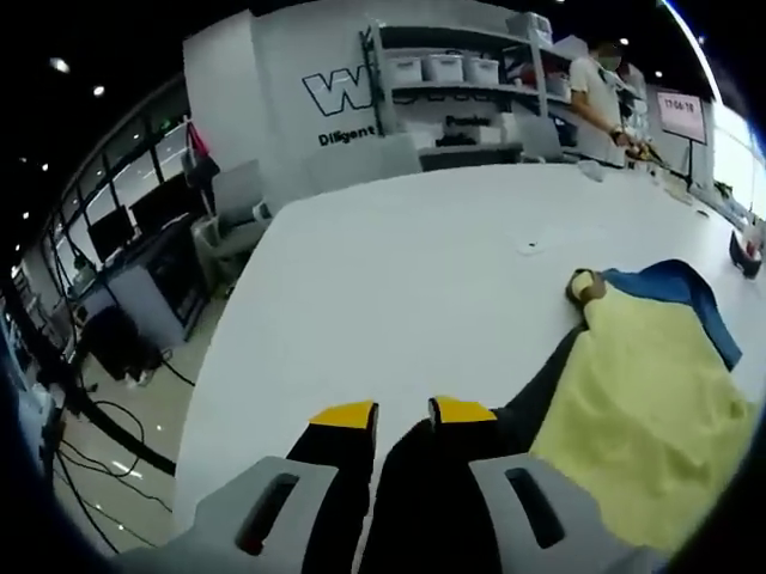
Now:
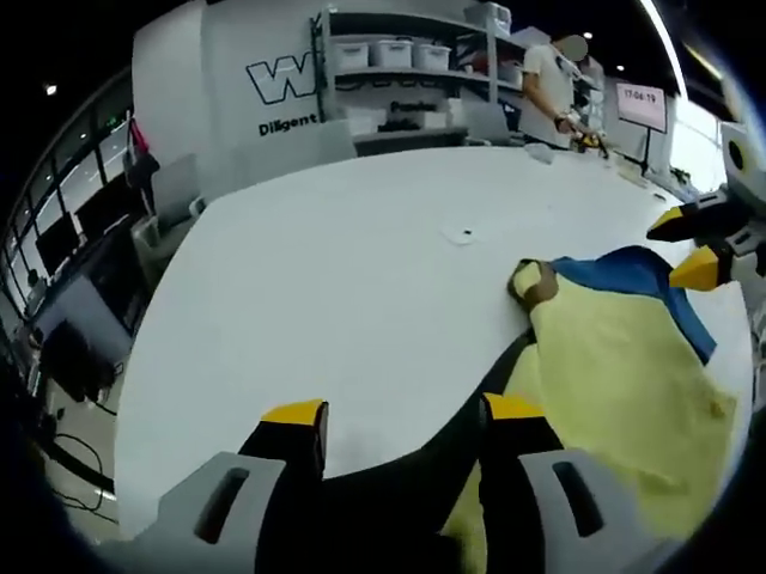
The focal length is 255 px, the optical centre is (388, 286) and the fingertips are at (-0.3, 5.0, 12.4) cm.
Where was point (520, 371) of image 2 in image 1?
[572, 362]
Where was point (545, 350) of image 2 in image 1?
[595, 348]
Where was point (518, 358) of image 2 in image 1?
[571, 351]
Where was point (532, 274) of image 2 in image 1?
[585, 279]
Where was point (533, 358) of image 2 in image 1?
[584, 352]
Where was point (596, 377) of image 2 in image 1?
[637, 372]
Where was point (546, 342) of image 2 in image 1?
[596, 341]
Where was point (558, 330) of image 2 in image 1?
[606, 331]
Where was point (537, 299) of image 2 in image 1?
[590, 300]
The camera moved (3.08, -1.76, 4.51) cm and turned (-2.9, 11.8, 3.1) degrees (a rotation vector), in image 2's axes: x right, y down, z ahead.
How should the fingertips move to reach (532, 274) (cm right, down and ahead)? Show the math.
Match in image 1: (585, 279)
Lens distortion: too large to triangulate
Depth by eye ≈ 21.2 cm
Right of the camera ≈ 13.5 cm
Down from the camera ≈ -1.2 cm
From the fingertips = (right, down, depth) - fingertips = (13.5, -1.2, 21.2) - (-0.3, 5.0, 12.4) = (13.8, -6.2, 8.8) cm
If I closed now, would that point be between the fingertips? no
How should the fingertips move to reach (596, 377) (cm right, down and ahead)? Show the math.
Match in image 1: (637, 372)
Lens distortion: too large to triangulate
Depth by eye ≈ 13.8 cm
Right of the camera ≈ 16.1 cm
Down from the camera ≈ 7.0 cm
From the fingertips = (right, down, depth) - fingertips = (16.1, 7.0, 13.8) - (-0.3, 5.0, 12.4) = (16.4, 2.0, 1.4) cm
If I closed now, would that point be between the fingertips? no
